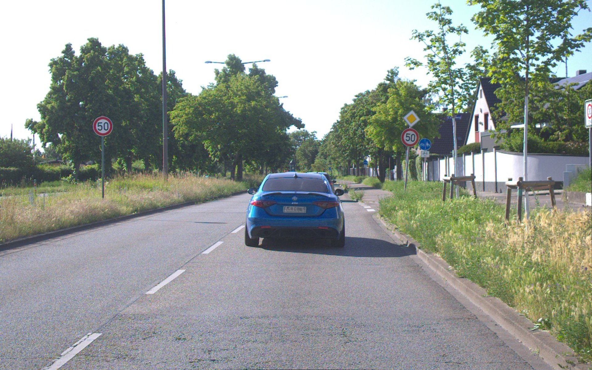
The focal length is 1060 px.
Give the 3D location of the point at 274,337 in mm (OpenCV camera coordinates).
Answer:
(-178, 1409, 9575)

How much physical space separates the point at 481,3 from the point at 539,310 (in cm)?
811

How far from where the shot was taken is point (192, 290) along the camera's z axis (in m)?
12.9

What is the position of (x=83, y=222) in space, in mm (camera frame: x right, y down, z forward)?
(-5091, 988, 25556)

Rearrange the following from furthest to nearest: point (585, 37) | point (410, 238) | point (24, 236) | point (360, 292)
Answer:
1. point (410, 238)
2. point (24, 236)
3. point (585, 37)
4. point (360, 292)

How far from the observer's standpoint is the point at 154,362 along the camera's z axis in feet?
27.4

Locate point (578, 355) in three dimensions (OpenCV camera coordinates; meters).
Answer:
(2.21, 1.35, 8.21)

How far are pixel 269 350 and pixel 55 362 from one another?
1.76 meters

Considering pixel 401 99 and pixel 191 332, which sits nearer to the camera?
pixel 191 332

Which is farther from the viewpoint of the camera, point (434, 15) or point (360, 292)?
point (434, 15)

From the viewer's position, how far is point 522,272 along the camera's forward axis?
11.5 m

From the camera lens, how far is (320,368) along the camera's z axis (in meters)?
8.13

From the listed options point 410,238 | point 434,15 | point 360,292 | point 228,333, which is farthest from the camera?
point 434,15

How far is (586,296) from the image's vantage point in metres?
9.67

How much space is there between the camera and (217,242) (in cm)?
2108

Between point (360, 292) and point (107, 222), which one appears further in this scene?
point (107, 222)

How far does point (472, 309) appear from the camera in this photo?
11615 millimetres

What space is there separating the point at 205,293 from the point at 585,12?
27.3 feet

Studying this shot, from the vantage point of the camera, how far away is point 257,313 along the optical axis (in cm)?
1092

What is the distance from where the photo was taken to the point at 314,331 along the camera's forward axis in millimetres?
9973

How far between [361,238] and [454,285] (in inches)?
356

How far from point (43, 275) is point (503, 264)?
21.0ft

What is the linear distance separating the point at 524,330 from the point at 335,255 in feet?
29.7
